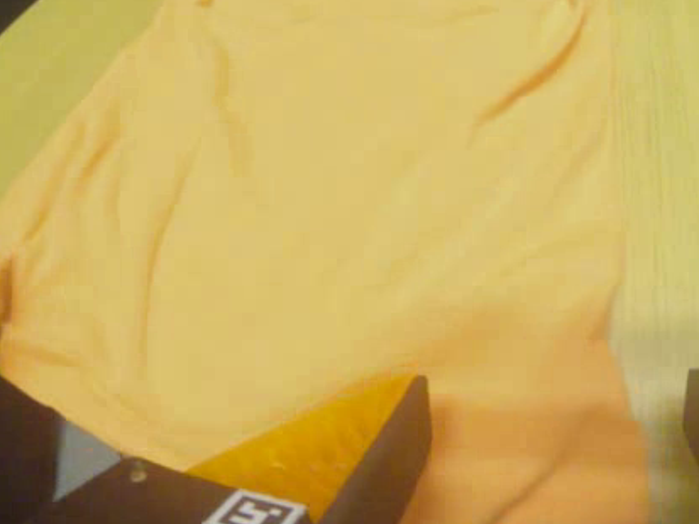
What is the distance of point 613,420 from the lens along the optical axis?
152mm

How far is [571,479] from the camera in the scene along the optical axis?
14.9 cm

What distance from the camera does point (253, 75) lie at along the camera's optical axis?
0.967ft

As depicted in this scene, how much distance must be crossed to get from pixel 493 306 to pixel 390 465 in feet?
0.274

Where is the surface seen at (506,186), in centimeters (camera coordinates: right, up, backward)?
(6.3, 3.4, -20.8)

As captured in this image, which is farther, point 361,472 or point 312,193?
point 312,193

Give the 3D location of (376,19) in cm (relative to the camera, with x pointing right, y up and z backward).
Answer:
(0.8, 16.1, -29.4)

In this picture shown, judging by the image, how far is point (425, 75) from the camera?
0.836 feet

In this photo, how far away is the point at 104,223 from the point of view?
26.1cm

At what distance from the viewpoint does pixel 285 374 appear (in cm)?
19.8

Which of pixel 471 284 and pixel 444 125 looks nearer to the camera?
pixel 471 284

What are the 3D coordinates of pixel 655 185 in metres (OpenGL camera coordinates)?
(0.119, 0.032, -0.185)

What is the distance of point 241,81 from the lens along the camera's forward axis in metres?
0.295

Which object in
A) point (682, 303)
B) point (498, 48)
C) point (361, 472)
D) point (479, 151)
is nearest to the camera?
point (361, 472)

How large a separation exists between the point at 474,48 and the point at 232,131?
0.449 ft

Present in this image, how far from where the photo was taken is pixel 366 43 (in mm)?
283

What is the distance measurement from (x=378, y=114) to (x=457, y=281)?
0.107 m

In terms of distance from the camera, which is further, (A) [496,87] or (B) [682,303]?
(A) [496,87]

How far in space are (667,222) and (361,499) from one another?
0.511 feet

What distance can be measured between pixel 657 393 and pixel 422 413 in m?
0.075

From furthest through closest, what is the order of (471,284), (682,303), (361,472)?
1. (471,284)
2. (682,303)
3. (361,472)

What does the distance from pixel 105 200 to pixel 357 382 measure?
0.574 ft

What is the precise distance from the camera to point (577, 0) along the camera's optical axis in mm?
248
